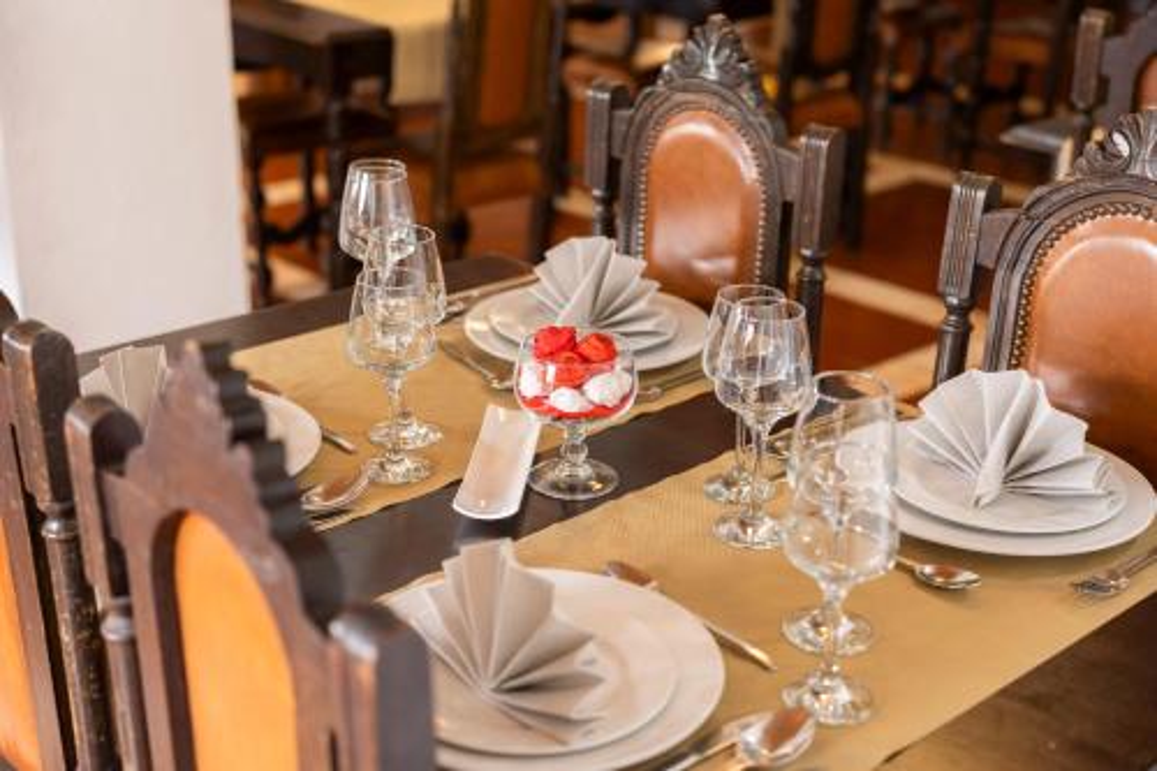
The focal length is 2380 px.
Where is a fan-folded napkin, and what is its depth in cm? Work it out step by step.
Location: (1007, 438)
Edges: (922, 404), (1104, 475)
Size in the image = √((1104 - 922)² + (475 - 404)²) = 195 px
Actual size ≈ 17.0 cm
Distance from the camera = focal length · actual size / size in the image = 2380 · 17.0 / 195 = 207.5 cm
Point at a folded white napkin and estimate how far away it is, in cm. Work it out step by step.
Location: (512, 640)
Edges: (443, 566), (595, 718)
Size in the image = √((595 - 443)² + (718 - 566)²) = 215 px
Actual size ≈ 15.3 cm
Distance from the camera = focal length · actual size / size in the image = 2380 · 15.3 / 215 = 169.4 cm
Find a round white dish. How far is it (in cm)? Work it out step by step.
Location: (623, 693)
Edges: (436, 721), (669, 651)
Size in the image = √((669 - 436)² + (721 - 651)²) = 243 px
Actual size ≈ 17.6 cm
Distance from the camera = focal length · actual size / size in the image = 2380 · 17.6 / 243 = 172.4 cm
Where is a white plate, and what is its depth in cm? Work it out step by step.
Location: (669, 718)
Edges: (457, 769), (702, 626)
Size in the image = √((702 - 457)² + (769 - 626)²) = 284 px
Actual size ≈ 21.0 cm
Distance from the camera = focal length · actual size / size in the image = 2380 · 21.0 / 284 = 176.0 cm
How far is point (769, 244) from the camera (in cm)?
256.7
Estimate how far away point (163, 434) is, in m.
1.52
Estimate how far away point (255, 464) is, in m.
1.45
